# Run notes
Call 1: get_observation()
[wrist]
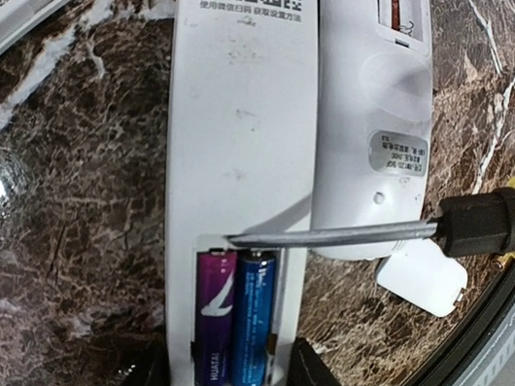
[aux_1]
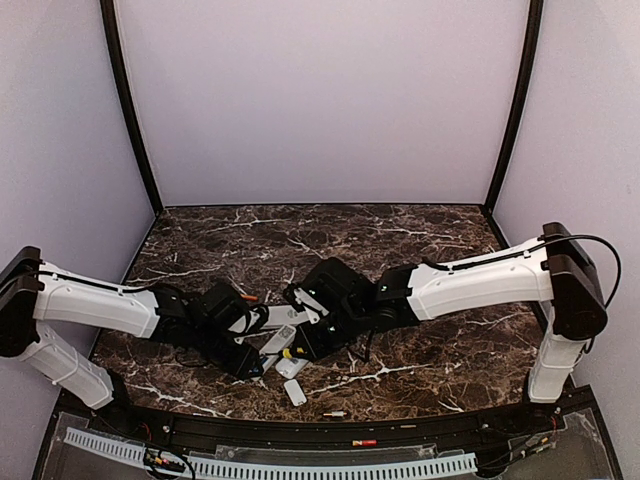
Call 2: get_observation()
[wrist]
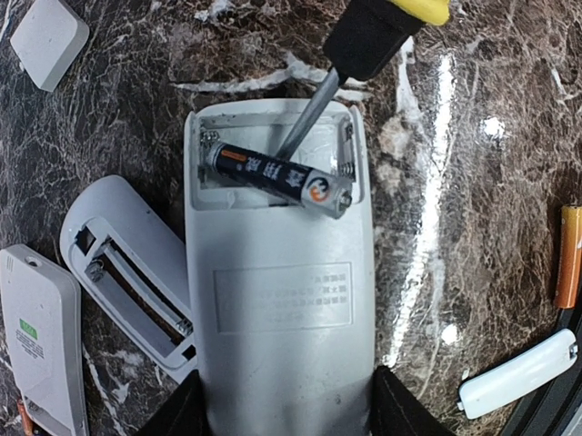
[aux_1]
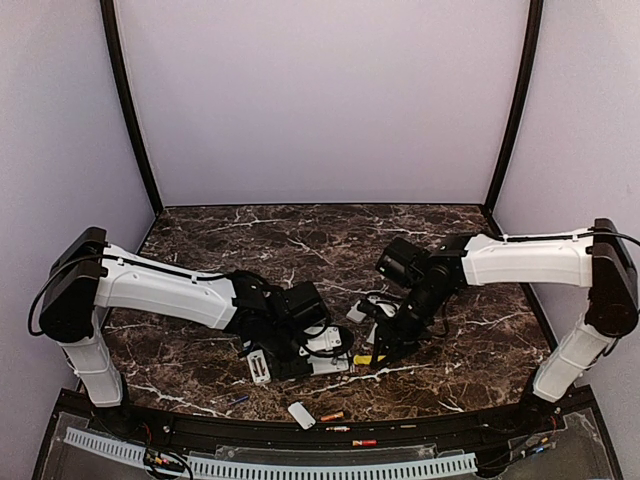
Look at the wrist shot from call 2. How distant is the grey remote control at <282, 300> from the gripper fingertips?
0.034 meters
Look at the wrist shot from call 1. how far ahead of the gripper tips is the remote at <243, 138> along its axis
0.010 meters
